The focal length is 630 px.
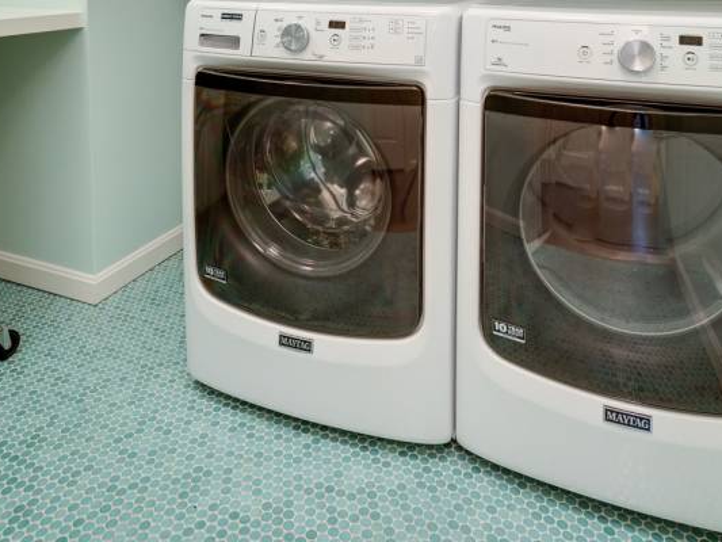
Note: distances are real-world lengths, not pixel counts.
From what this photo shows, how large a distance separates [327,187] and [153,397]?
2.14 feet

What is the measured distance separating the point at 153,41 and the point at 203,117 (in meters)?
0.83

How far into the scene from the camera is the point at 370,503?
3.90ft

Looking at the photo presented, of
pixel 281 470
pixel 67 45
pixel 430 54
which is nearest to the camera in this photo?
pixel 430 54

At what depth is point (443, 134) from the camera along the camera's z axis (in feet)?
3.61

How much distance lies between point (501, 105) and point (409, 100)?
16 cm

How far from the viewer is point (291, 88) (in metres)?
1.15

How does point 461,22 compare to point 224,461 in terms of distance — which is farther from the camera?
point 224,461

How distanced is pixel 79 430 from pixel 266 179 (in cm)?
68

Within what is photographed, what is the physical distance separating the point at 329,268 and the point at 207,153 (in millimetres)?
341

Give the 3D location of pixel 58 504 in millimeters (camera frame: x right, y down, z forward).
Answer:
(-558, 431, 1168)

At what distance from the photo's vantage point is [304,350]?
1288 mm

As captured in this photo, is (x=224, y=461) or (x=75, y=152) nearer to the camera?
(x=224, y=461)

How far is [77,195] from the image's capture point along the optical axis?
5.98ft

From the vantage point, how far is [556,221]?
107 centimetres

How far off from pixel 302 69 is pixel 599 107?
528mm

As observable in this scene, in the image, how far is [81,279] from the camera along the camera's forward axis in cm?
190

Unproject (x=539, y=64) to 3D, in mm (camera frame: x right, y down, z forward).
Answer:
(281, -325, 989)

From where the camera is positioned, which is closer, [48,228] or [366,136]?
[366,136]

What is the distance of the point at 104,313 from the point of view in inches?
73.1

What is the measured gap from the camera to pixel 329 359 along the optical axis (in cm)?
127

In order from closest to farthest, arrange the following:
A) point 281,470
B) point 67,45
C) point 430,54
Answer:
point 430,54, point 281,470, point 67,45

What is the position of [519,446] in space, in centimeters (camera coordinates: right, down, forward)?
(30, 33, 118)
